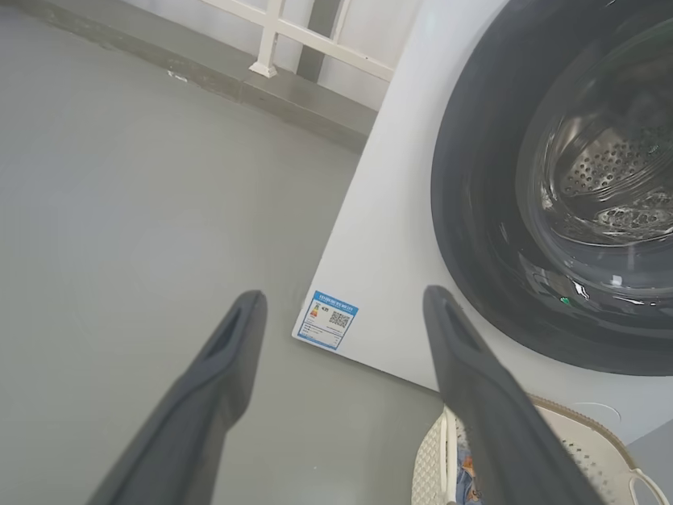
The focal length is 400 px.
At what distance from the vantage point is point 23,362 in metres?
0.471

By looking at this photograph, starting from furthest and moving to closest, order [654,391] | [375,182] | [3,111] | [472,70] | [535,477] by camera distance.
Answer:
[3,111] > [654,391] > [375,182] > [472,70] > [535,477]

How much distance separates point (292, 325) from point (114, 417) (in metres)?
0.259

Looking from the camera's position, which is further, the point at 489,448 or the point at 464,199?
the point at 464,199

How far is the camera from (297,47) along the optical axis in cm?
111.9

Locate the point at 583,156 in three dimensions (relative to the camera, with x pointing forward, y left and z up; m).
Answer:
(0.401, -0.261, 0.101)

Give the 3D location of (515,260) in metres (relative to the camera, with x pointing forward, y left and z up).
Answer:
(0.418, -0.191, -0.009)

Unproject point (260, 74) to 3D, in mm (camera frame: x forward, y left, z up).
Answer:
(1143, 223, 521)

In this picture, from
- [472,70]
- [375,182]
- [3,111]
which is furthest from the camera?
[3,111]

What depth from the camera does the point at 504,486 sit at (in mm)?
66

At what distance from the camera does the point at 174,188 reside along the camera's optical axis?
30.39 inches

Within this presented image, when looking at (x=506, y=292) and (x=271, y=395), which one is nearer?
(x=506, y=292)

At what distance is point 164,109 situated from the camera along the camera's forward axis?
0.968 m

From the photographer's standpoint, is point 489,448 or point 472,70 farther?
point 472,70

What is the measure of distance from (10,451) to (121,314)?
18.8cm

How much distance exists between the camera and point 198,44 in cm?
116.1

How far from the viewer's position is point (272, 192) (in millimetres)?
867

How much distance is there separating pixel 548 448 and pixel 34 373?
56.1 centimetres

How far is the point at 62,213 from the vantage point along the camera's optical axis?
2.092 feet

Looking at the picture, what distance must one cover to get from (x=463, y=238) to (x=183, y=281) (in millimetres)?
430

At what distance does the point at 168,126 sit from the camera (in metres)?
0.919

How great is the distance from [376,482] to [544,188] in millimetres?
407

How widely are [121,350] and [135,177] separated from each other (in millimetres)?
371
